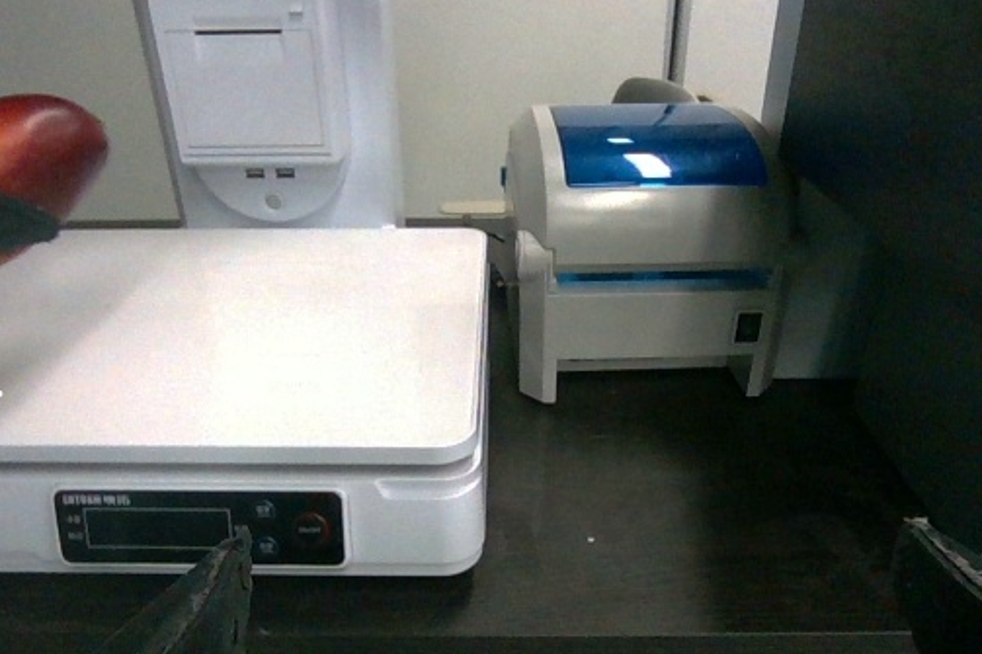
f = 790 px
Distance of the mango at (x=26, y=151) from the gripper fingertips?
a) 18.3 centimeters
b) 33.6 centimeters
b) 33.6 centimeters

